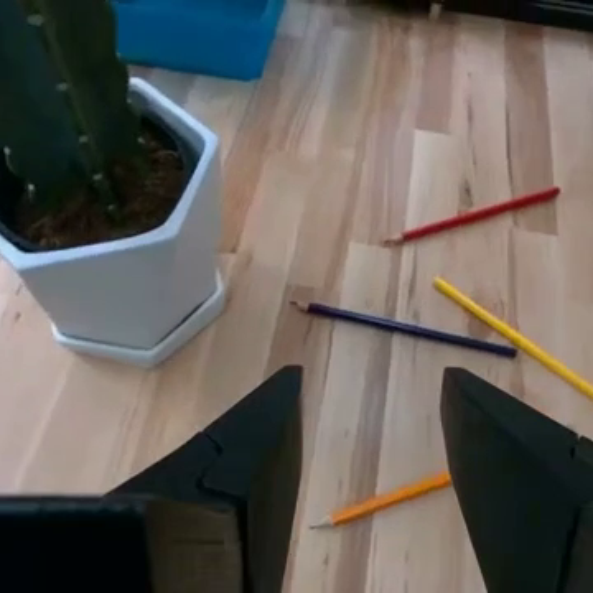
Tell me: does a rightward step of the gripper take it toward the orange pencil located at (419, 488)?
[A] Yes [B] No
A
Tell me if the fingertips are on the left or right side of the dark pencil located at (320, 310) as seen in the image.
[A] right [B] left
A
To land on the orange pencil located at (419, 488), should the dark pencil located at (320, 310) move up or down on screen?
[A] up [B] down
B
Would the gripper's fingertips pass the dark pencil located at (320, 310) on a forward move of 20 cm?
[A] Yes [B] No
B
